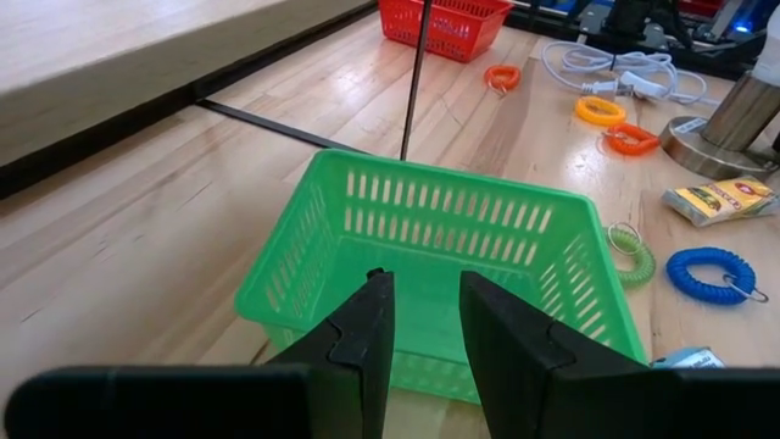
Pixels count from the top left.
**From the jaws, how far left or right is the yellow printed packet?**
right: 25.4 cm

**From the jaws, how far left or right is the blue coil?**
right: 19.1 cm

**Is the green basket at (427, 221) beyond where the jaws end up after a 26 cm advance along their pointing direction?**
nope

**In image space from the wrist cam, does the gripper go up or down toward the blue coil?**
down

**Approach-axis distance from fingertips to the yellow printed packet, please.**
19.5 cm

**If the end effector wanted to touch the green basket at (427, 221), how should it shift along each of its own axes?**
right: 1.0 cm; down: 2.4 cm; forward: 12.7 cm

